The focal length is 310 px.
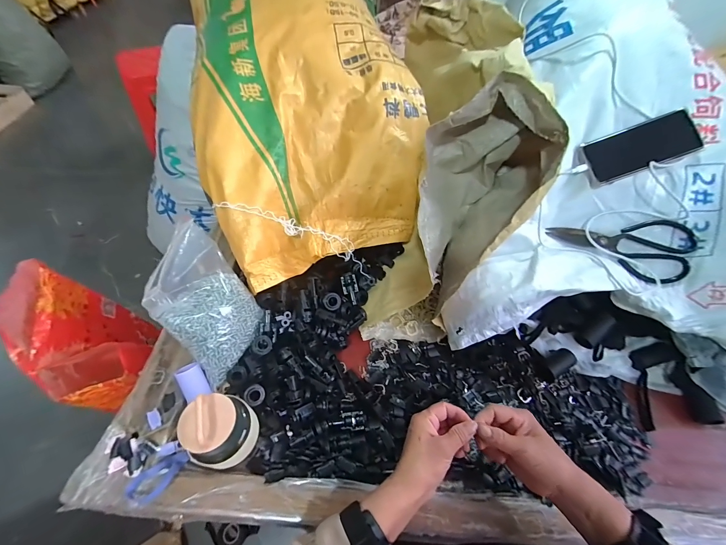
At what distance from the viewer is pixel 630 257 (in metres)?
0.500

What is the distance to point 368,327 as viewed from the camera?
1.756 ft

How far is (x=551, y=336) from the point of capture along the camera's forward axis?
51.8cm

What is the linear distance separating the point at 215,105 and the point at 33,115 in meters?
2.373

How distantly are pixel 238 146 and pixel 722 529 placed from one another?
32.44 inches

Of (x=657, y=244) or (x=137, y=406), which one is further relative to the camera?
(x=657, y=244)

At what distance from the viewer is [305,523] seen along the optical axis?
369 millimetres

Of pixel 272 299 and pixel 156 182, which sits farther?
pixel 156 182

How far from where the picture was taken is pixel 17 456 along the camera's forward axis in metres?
0.928

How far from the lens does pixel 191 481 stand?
0.388 meters

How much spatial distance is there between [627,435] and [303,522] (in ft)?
1.533

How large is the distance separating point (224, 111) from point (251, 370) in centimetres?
39.8

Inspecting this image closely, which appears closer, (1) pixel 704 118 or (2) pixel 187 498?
(2) pixel 187 498

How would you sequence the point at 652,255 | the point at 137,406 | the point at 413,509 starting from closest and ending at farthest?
the point at 413,509 → the point at 137,406 → the point at 652,255

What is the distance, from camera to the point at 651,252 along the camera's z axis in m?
0.484

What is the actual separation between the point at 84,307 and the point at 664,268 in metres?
1.076

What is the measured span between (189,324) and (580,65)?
0.736 m

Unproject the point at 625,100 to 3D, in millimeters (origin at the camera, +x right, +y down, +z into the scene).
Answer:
(431, -281, 509)

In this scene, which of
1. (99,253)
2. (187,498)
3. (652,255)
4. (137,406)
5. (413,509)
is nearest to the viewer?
(413,509)

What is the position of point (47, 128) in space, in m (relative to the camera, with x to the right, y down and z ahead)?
(-1.889, -0.862, 1.865)

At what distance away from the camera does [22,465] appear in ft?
3.017

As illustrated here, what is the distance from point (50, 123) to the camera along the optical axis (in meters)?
1.892

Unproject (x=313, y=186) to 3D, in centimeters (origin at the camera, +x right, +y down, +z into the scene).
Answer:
(-8.4, -14.7, 53.6)
